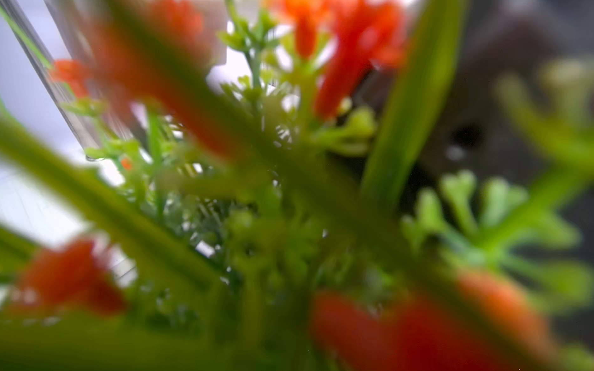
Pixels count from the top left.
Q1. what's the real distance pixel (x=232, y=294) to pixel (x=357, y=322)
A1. ~0.040 m

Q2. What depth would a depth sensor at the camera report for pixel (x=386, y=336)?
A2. Approximately 0.055 m.

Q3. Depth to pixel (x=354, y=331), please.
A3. 0.059 m from the camera.

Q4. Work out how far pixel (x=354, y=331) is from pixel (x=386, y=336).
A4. 0.008 m

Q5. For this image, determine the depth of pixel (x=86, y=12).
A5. 0.050 m from the camera.

